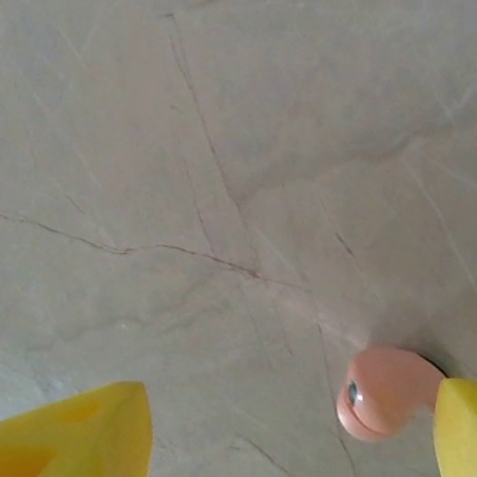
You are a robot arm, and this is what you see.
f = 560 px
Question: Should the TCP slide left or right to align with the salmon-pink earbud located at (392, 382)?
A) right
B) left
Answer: A) right

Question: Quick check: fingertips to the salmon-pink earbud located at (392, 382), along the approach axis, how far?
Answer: 1.4 centimeters

